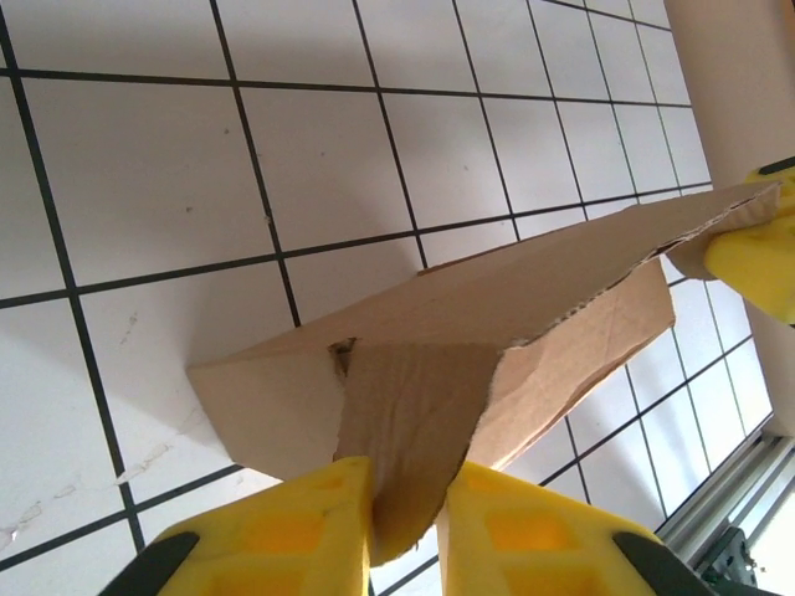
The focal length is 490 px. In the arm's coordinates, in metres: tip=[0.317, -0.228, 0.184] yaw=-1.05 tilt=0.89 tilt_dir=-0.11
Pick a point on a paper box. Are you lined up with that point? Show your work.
Paper box: at (497, 323)
Where the gripper would land if it went straight down: (184, 438)
Error right in the image: about 0.006 m
Error up in the image: about 0.028 m
Image right, in the arm's axes = (cos(yaw), sin(yaw)) = (cos(-1.05), sin(-1.05)) = (0.498, -0.867)
Image up, in the arm's axes = (-sin(yaw), cos(yaw)) = (0.867, 0.498)
Move = error right * image right + error up * image up = 0.006 * (0.498, -0.867) + 0.028 * (0.867, 0.498) = (0.027, 0.009) m
Target = tip + move = (0.317, -0.228) + (0.027, 0.009) = (0.344, -0.219) m
Distance to move = sqrt(0.027^2 + 0.009^2) = 0.028 m
Lined up (within 0.02 m)? 0.028 >= 0.02, so no
